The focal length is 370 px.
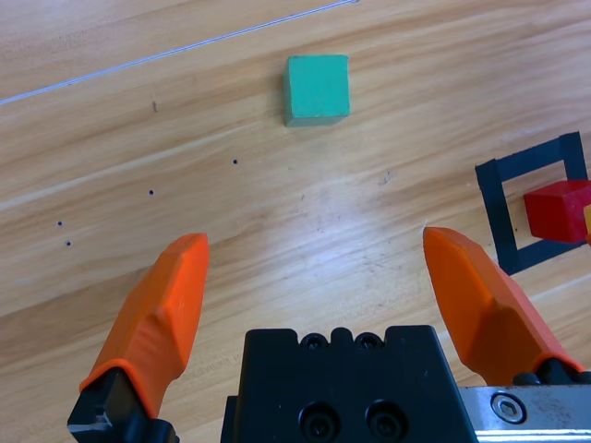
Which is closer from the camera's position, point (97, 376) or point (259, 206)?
point (97, 376)

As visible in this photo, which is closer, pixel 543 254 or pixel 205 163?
pixel 205 163

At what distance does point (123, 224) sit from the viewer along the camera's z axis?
0.890ft

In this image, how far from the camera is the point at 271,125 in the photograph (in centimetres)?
27.9

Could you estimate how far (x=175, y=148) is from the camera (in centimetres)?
27.1

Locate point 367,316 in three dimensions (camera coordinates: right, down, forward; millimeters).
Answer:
(62, 77, 306)

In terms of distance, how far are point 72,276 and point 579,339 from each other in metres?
0.445

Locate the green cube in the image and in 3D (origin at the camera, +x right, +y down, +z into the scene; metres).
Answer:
(317, 89), at (0.015, -0.090, 0.240)

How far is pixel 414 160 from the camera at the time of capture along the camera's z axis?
297 mm

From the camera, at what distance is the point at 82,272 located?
0.888 feet

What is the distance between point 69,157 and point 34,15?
0.098 metres

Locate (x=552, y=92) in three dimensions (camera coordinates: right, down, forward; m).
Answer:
(0.221, -0.113, 0.307)

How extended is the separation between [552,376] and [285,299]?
8.99 inches

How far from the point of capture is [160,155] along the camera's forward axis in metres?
0.270

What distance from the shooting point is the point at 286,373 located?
70 mm

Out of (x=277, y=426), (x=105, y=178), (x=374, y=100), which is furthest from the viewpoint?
(x=374, y=100)

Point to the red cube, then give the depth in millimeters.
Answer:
(558, 210), 283 millimeters

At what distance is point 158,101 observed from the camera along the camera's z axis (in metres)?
0.265
